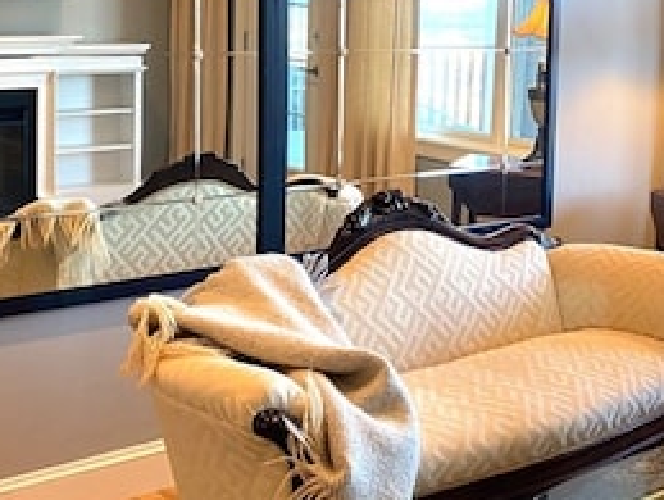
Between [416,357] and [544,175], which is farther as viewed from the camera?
[544,175]

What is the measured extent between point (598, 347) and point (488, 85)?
3.95 ft

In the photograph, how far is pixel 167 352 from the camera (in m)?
2.72

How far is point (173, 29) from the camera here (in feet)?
11.5

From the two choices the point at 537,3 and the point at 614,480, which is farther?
the point at 537,3

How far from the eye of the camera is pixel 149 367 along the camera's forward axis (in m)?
2.73

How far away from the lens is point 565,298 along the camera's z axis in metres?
3.71

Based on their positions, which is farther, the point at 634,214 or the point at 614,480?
the point at 634,214

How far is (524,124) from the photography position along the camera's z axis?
14.4 feet

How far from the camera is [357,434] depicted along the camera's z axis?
2506 millimetres

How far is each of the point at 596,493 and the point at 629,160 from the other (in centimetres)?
237

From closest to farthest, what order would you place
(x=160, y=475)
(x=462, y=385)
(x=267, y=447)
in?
1. (x=267, y=447)
2. (x=462, y=385)
3. (x=160, y=475)

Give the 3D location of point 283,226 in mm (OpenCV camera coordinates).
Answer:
(-141, -72, 3834)

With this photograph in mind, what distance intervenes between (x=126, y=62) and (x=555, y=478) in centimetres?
156

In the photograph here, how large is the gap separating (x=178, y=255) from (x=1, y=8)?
2.78 feet

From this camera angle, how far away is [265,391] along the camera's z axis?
2.48m

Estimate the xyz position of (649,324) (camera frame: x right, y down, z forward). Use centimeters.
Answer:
(90, 22, 353)

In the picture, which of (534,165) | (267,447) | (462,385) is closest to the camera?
(267,447)

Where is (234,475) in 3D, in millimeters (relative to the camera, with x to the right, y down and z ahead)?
(-187, 447, 2616)

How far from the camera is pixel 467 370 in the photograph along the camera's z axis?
3.27 meters

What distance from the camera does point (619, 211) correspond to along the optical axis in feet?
15.7

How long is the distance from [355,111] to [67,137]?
0.92 m

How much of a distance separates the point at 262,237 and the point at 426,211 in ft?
1.81
